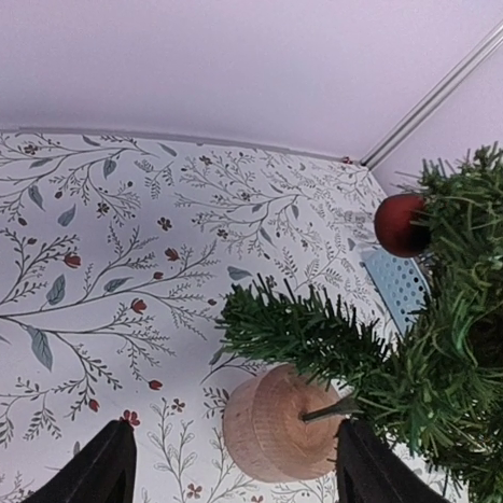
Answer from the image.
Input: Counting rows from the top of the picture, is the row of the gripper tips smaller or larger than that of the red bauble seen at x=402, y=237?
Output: larger
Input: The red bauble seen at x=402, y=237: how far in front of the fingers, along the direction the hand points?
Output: approximately 0.158 m
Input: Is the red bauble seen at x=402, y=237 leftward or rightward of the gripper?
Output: right
